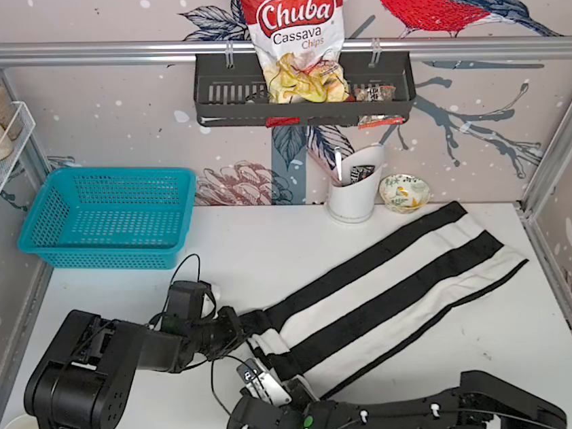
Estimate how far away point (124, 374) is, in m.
0.55
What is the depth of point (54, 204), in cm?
117.5
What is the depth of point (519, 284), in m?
1.07
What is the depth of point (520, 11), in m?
0.93
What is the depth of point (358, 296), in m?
1.05
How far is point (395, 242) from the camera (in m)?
1.15
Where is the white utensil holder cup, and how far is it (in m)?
(351, 200), 1.159 m
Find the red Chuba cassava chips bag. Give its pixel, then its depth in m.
(295, 11), 0.807 m
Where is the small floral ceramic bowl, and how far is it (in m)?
(399, 192), 1.260 m
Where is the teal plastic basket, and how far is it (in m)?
(77, 218), 1.230 m
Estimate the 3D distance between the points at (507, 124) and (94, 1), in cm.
89.7
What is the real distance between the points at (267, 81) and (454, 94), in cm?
44.7
